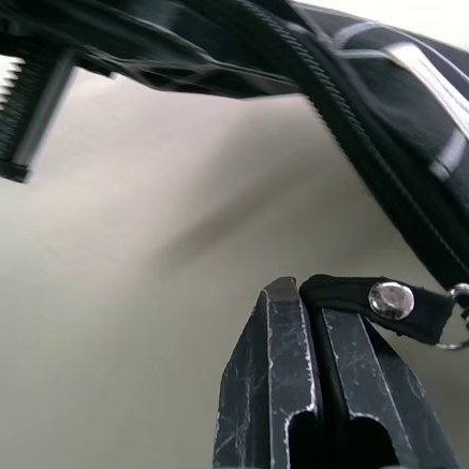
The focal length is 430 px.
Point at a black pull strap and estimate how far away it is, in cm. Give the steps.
Location: (423, 311)
Endpoints: (306, 282), (445, 322)
Span in pixels = sqrt((445 - 306)**2 + (322 - 282)**2) = 145 px
Physical span ~ 2.6 cm
Depth = focal length * physical span / span in pixels = 430 * 2.6 / 145 = 7.7 cm
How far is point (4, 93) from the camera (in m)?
0.12
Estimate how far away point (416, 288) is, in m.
0.08
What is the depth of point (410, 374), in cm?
6.5
